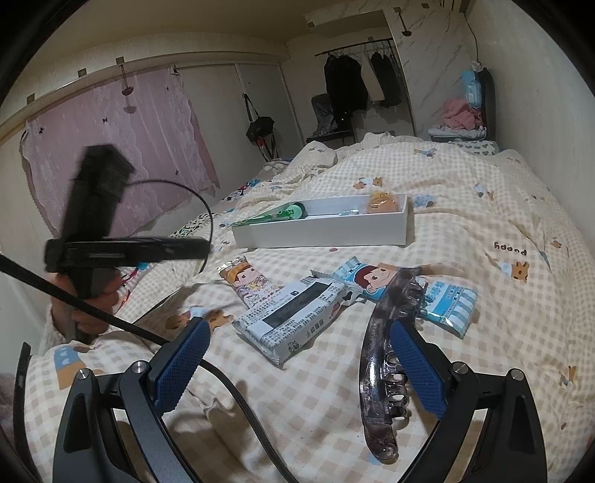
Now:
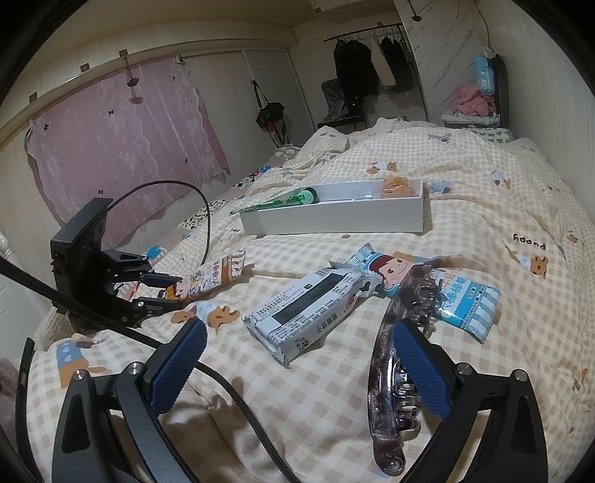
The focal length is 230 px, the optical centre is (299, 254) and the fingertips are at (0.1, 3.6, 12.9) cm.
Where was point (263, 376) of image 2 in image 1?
[257, 374]
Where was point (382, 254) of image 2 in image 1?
[367, 265]
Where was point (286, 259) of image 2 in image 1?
[277, 272]
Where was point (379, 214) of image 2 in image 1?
[364, 228]
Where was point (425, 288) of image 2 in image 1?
[412, 289]
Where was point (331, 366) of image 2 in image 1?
[320, 363]
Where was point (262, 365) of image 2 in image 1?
[256, 364]
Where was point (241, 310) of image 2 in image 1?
[235, 314]
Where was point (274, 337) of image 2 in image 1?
[268, 340]
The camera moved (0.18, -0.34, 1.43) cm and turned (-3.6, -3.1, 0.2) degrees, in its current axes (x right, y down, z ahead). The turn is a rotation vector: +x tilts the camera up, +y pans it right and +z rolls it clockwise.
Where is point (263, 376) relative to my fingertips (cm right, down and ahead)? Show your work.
In image 1: (257, 374)
Lens distortion: noticeable, but triangulation still works here
Corrected for the turn = (257, 374) rotated by (3.6, 3.1, -0.2) degrees = (271, 355)
Parallax in y = 355 - 376 = -21 px
Pixels from centre = 355 - 254 = 101 px
Depth = (focal length * move down - pixels from centre * move ahead) / parallax = (230 * (-0.34) - 101 * 1.43) / (-21) = (-78.2 - 144.43) / (-21) = -222.63 / (-21) = 10.6 cm
Right of the camera ~ -1.9 cm
Down from the camera ~ 6.3 cm
Offset = (right, down, depth) - fingertips = (-1.9, 6.3, 10.6) - (0.1, 3.6, 12.9) = (-2.0, 2.7, -2.3) cm
Between the fingers? no
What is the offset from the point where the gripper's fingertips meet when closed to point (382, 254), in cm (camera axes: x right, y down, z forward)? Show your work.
In image 1: (367, 265)
Lens distortion: small
Corrected for the turn = (367, 265) rotated by (3.6, 3.1, -0.2) degrees = (381, 250)
Parallax in y = 250 - 254 = -4 px, too small to triangulate
Depth by eye ~ 19.1 cm
Right of the camera ~ 7.2 cm
Down from the camera ~ 0.0 cm
Offset = (right, down, depth) - fingertips = (7.2, 0.0, 19.1) - (0.1, 3.6, 12.9) = (7.1, -3.6, 6.2) cm
Between the fingers? no
